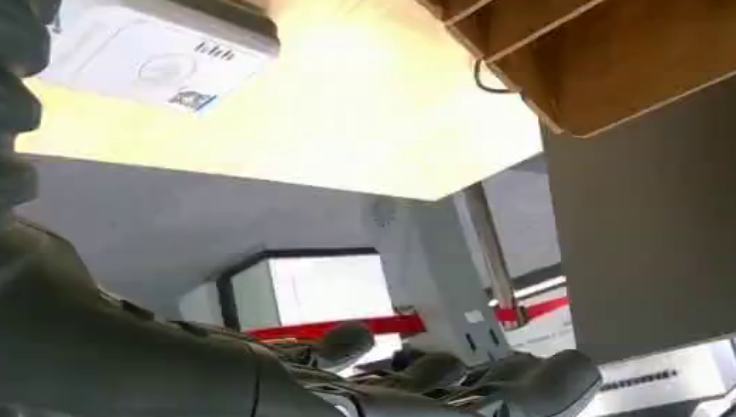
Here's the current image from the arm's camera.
Between the surface at x=165, y=0 and the surface at x=434, y=248, the one lying at greater depth is the surface at x=434, y=248.
Between the surface at x=269, y=120 and the surface at x=139, y=21, the one lying at greater depth is the surface at x=269, y=120.
Between the surface at x=370, y=88 and the surface at x=413, y=167, the one lying at greater depth is the surface at x=413, y=167.
Looking through the camera, the surface at x=712, y=166 is about 31.4 cm away.
